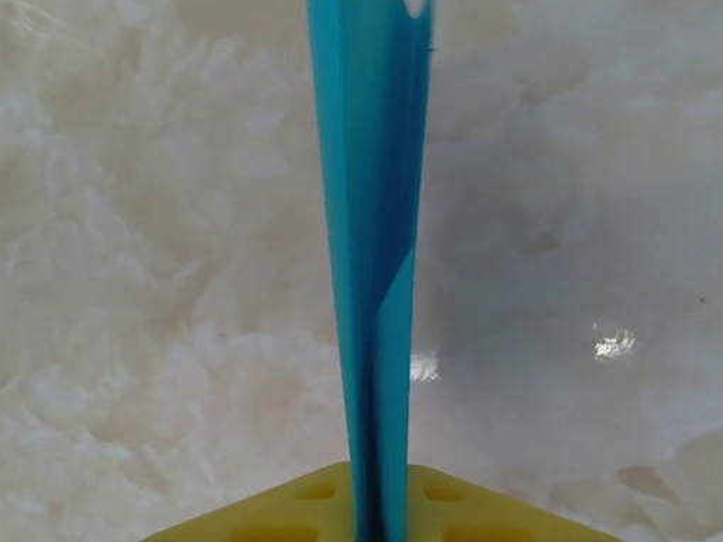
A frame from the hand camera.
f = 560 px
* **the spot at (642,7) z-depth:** 15.2 cm
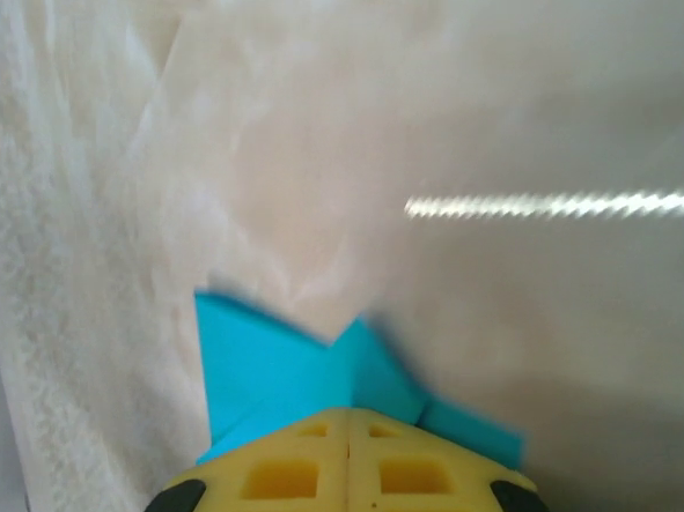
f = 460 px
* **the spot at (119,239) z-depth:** 17.6 cm
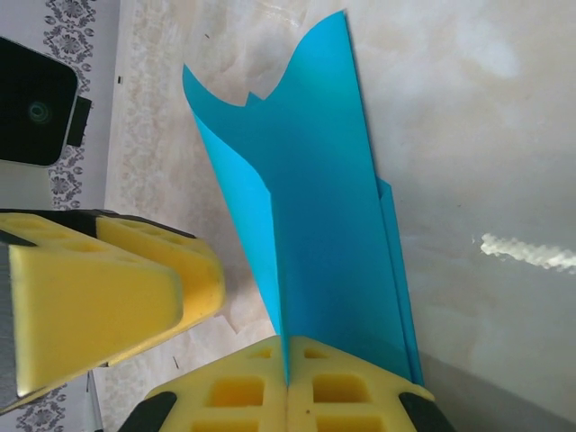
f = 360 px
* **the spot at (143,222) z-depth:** 14.0 cm
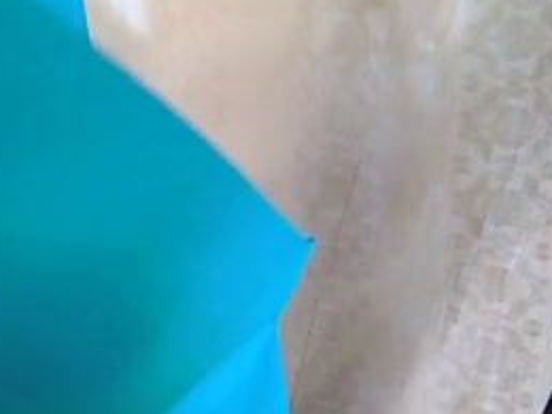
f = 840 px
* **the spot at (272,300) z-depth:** 10.8 cm
